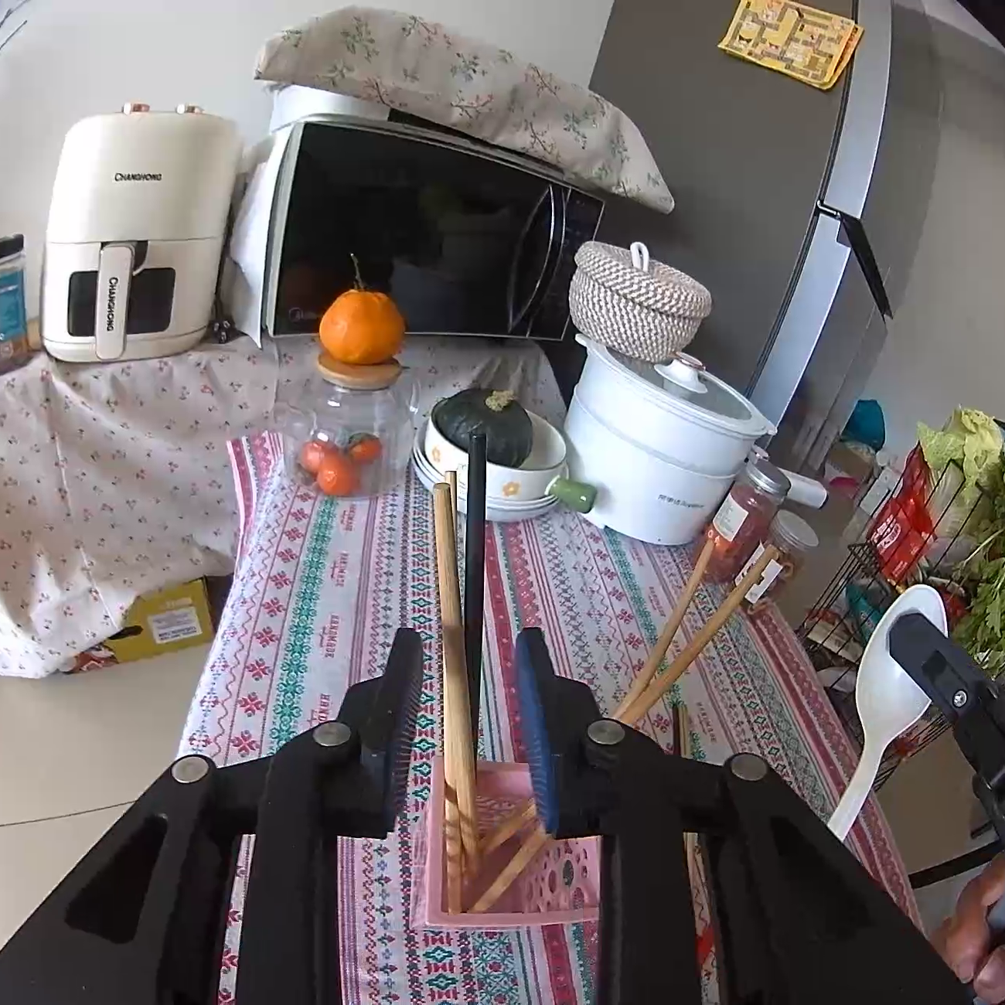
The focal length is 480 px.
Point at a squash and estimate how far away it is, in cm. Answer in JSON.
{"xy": [478, 410], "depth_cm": 46.0}
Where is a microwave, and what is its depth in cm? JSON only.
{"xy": [465, 232], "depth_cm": 50.8}
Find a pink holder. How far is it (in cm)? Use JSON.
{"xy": [543, 887], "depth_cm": 19.1}
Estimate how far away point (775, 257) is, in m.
0.535
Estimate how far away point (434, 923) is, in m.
0.127
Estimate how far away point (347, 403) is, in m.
0.421
